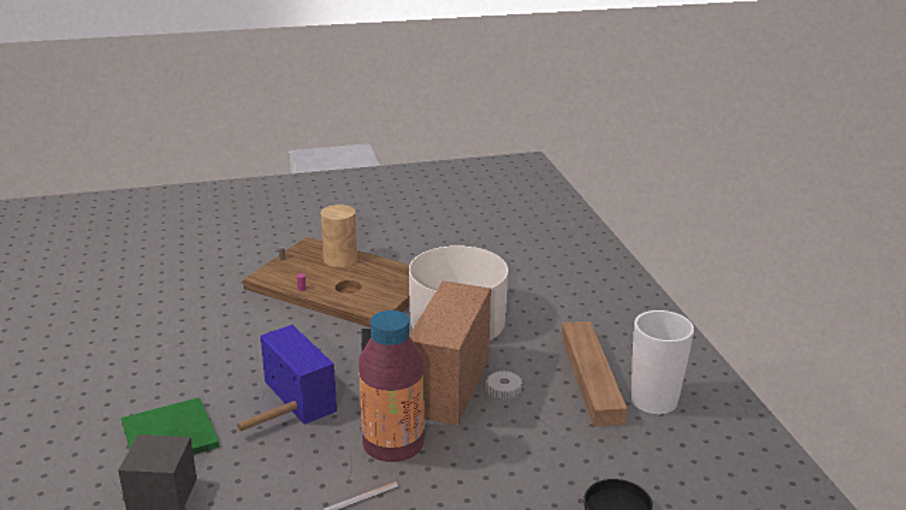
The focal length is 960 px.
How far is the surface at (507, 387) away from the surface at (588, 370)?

Approximately 75 millimeters.

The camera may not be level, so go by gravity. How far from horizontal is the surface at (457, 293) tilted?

Approximately 0°.

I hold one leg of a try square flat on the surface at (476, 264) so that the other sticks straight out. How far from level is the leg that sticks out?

Approximately 0°.

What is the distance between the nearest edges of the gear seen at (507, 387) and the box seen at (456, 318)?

Approximately 8 millimeters.

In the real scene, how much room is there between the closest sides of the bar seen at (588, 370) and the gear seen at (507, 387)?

Approximately 52 millimeters.

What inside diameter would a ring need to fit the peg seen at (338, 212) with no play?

Approximately 37 millimeters.

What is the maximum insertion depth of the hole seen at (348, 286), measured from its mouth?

Approximately 10 millimeters.

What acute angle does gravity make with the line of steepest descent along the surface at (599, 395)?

Approximately 89°.

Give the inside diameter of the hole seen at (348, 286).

Approximately 28 millimeters.

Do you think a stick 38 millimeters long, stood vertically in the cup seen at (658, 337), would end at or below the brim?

Yes.

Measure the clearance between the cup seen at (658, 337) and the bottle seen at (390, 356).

Approximately 186 millimeters.

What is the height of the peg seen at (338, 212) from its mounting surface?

Approximately 57 millimeters.

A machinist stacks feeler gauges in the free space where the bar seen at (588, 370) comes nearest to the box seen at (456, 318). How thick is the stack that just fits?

Approximately 76 millimeters.

